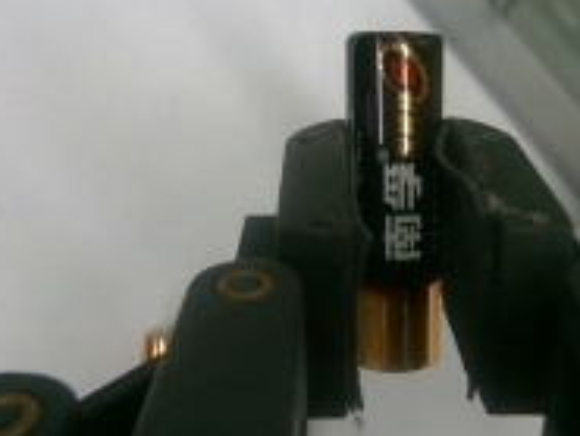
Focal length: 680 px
> From where the camera stands, is pixel (565, 152) or pixel (211, 365) closer?
pixel (211, 365)
> What is the distance between the camera and pixel (522, 98)? Report lengths in millimetres.
149 mm
> I need the actual distance from pixel (136, 127) to pixel (540, 305), not the on-screen one. Report lengths in millimetres.
111 mm
> Pixel (136, 127) is how far from the camera? Report lengths in millimetres.
162 mm
> Work out how far pixel (522, 98) is from pixel (192, 101). Report lengths in millimetres.
76 mm
> Estimate the distance from the camera to pixel (192, 101). Report lengths in millimetres.
160 mm
> In this picture, how far from the camera is pixel (399, 431)? Report lengths in millimetres.
156 mm
